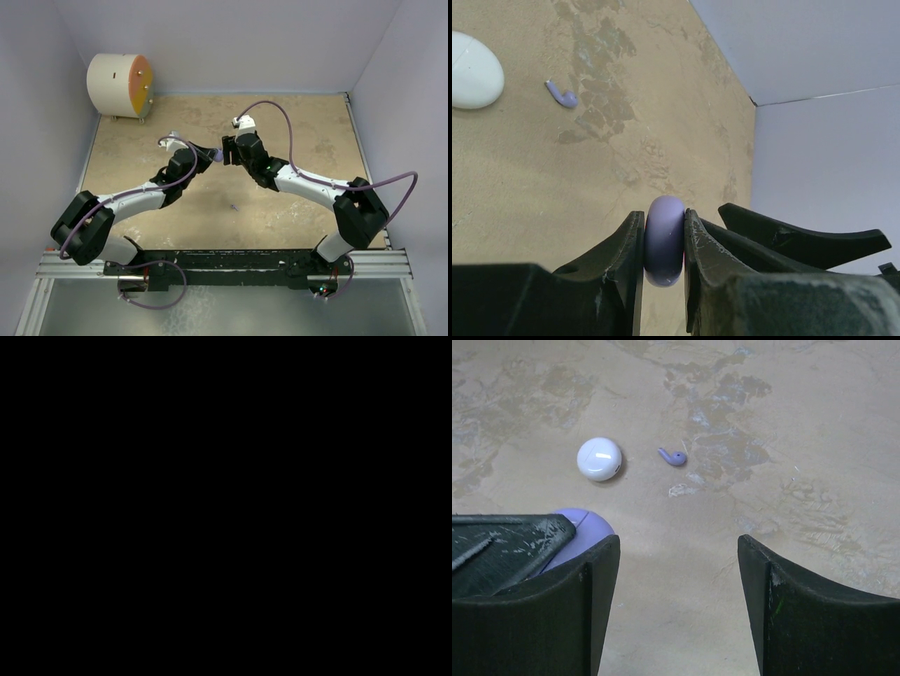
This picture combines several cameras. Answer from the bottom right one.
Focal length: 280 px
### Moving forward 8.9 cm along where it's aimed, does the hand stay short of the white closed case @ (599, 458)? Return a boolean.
true

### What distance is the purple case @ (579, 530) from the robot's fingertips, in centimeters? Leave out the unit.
5.2

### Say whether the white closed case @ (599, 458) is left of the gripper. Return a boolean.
true

